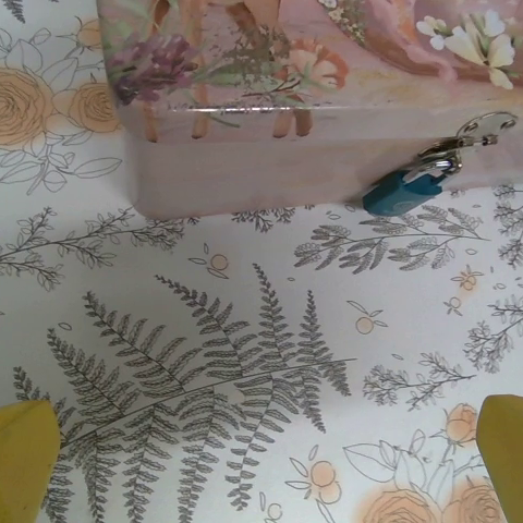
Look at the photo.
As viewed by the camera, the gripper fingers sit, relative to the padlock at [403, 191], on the left.
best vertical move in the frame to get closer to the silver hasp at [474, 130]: up
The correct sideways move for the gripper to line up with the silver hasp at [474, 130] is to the right.
